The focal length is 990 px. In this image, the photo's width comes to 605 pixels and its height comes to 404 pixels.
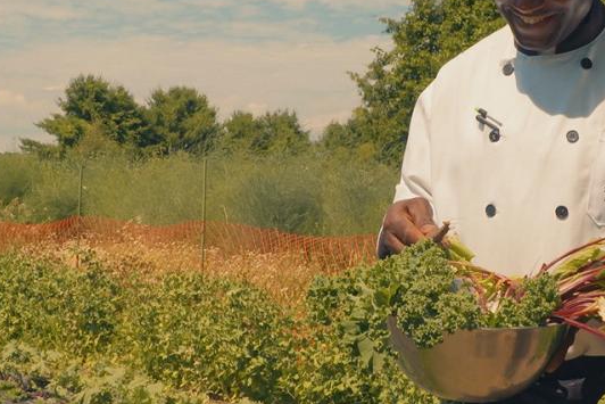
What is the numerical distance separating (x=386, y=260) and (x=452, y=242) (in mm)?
155

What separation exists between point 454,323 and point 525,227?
1.47 feet

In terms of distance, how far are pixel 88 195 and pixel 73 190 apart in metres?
0.82

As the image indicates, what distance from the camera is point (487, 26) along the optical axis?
19.6 meters

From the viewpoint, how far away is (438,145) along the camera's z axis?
2.54m

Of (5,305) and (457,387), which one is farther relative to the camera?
(5,305)

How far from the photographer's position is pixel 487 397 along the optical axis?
6.58 feet

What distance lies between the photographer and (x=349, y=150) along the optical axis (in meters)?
27.8

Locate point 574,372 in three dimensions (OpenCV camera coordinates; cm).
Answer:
(60, 37, 220)

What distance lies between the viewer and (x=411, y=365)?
81.6 inches

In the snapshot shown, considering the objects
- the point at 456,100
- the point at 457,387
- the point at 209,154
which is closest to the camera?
the point at 457,387

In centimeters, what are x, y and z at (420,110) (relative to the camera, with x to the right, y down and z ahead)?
(32, -25, 267)

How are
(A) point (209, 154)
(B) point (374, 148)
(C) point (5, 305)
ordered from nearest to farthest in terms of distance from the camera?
(C) point (5, 305) < (A) point (209, 154) < (B) point (374, 148)

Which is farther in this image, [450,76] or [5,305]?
[5,305]

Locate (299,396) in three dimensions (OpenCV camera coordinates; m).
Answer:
(-0.02, 1.27, 6.56)

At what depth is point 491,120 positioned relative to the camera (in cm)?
240

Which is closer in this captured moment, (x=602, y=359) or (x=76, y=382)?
(x=602, y=359)

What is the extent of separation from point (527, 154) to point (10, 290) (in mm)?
7414

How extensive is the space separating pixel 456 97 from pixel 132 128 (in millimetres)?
42533

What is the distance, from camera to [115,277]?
8771 mm

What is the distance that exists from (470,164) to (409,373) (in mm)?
580

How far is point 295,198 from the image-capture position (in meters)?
14.3

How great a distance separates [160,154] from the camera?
43.6 metres
